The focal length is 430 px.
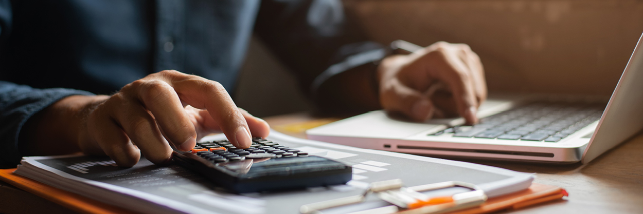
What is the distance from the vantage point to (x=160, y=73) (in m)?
0.46

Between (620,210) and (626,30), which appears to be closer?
(620,210)

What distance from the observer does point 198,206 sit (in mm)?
246

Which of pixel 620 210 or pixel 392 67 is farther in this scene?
pixel 392 67

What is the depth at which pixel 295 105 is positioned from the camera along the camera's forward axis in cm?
149

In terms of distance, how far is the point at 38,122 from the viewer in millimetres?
539

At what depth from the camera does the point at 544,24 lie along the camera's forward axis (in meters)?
1.01

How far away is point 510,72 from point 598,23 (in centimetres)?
21

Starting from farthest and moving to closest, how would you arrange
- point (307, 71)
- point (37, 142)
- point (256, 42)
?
point (256, 42) > point (307, 71) > point (37, 142)

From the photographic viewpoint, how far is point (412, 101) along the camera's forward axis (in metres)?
0.67

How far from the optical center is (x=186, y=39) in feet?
3.01

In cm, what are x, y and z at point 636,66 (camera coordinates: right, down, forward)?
(27, -3, 36)

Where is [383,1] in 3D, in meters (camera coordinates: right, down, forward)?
(0.18, -0.30, 1.20)

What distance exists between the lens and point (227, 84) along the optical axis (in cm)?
104

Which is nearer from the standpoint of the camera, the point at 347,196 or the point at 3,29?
the point at 347,196

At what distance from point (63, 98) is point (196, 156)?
0.96 ft

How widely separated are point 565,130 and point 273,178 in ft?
1.25

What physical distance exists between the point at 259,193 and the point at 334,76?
0.71 metres

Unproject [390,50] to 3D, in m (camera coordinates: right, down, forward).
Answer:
(0.15, -0.12, 0.93)

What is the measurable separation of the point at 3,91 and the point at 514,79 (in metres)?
1.03

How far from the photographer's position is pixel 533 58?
40.7 inches

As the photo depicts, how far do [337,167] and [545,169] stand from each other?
0.74ft

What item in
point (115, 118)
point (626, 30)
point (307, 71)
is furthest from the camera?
point (307, 71)
